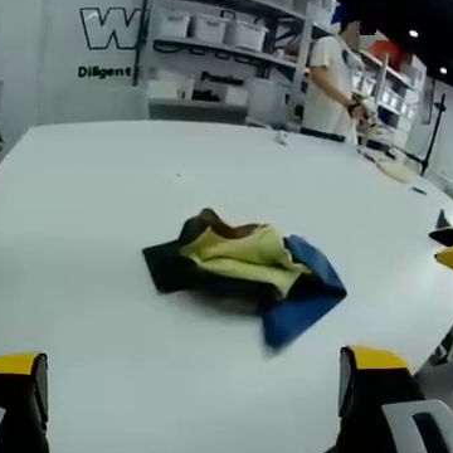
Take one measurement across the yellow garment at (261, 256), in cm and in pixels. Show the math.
Physical span ≈ 15.0 cm
Edges: (200, 234), (307, 273)
Span in the image = √((307 - 200)² + (273 - 234)²) = 114 px
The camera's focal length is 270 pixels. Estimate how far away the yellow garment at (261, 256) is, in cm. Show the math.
Distance = focal length × physical span / span in the image = 270 × 15.0 / 114 = 35.5 cm
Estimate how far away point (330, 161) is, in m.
0.980
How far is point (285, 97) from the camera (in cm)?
217.6
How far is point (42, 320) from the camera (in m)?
0.260
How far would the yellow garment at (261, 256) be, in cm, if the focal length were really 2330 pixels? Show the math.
Distance = focal length × physical span / span in the image = 2330 × 15.0 / 114 = 306.6 cm
